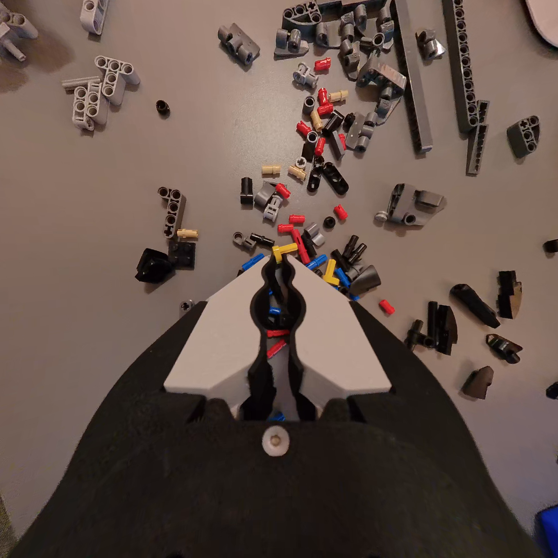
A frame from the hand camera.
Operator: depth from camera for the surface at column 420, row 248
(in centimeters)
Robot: 16 cm.
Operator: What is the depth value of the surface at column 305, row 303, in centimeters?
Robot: 9 cm.
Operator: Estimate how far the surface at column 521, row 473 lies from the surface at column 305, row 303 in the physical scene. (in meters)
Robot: 0.21 m.
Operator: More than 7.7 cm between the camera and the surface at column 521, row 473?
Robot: Yes.
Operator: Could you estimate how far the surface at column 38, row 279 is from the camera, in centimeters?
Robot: 15 cm.
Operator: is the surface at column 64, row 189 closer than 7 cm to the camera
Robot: No.
